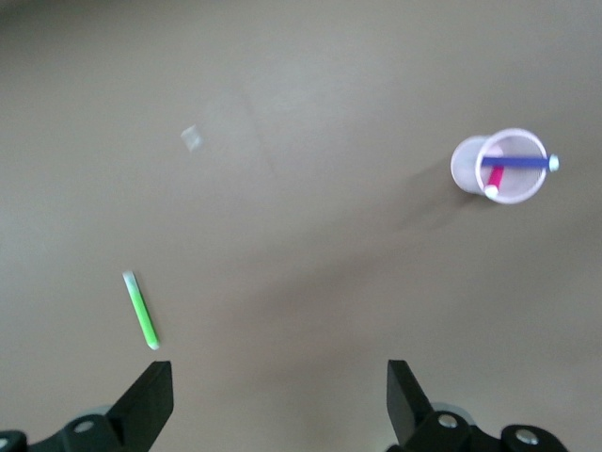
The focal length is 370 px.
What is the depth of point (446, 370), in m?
0.607
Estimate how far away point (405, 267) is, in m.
0.570
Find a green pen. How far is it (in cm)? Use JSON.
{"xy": [142, 309], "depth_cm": 58.3}
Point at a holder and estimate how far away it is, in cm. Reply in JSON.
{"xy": [468, 167], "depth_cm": 47.5}
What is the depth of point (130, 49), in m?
0.506
